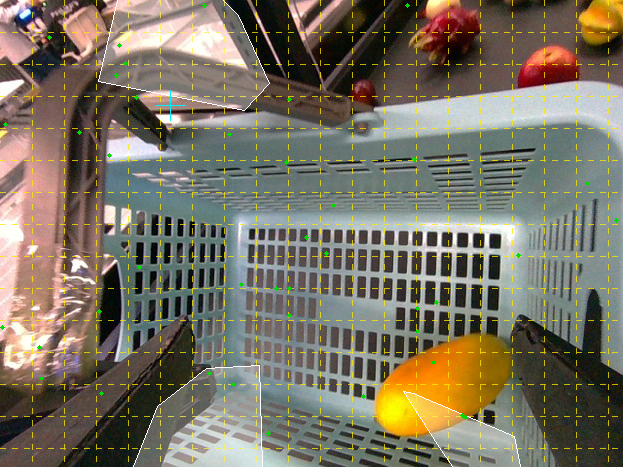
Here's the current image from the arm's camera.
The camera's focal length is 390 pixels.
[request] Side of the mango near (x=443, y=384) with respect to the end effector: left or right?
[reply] Right.
